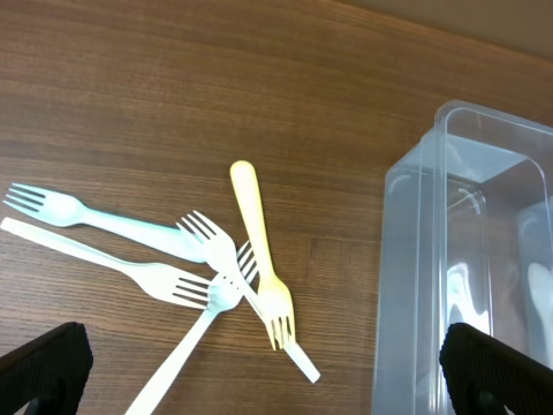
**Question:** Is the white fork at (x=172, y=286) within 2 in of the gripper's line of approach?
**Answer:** no

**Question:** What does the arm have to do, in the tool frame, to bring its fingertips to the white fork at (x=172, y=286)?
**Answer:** 2.9 in to the left, 4.3 in down, 6.4 in forward

